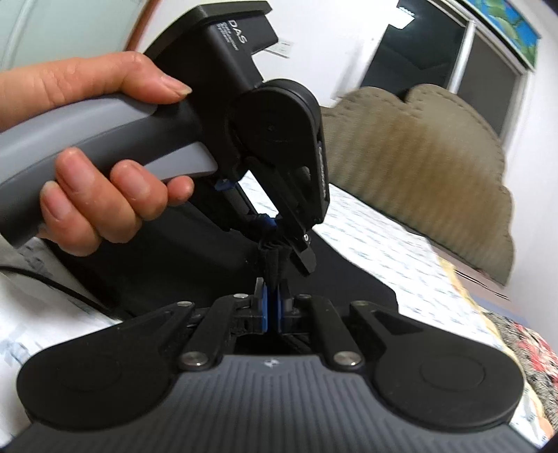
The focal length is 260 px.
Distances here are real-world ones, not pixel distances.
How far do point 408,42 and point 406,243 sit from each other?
122.9 cm

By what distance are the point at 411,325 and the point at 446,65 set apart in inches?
66.60

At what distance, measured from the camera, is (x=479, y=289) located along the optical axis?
0.840 m

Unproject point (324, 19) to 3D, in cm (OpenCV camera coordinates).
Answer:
(25.9, -108.9, 105.0)

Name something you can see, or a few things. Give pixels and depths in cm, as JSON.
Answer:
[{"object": "headboard", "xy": [418, 146], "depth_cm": 116.7}]

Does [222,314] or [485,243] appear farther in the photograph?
[485,243]

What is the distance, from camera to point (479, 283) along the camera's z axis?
3.077 feet

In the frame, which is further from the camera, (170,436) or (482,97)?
(482,97)

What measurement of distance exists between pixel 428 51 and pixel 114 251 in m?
1.700

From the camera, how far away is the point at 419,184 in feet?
4.013

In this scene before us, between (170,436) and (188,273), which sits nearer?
(170,436)

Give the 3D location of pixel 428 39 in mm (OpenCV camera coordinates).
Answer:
(901, -1089, 1042)

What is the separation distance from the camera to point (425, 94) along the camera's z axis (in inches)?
42.61

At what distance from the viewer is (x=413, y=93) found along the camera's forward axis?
1.093 meters

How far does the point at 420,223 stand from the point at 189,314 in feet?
4.785

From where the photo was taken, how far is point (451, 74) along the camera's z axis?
1057mm

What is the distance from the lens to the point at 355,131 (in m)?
1.198

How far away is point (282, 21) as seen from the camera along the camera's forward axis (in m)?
1.068
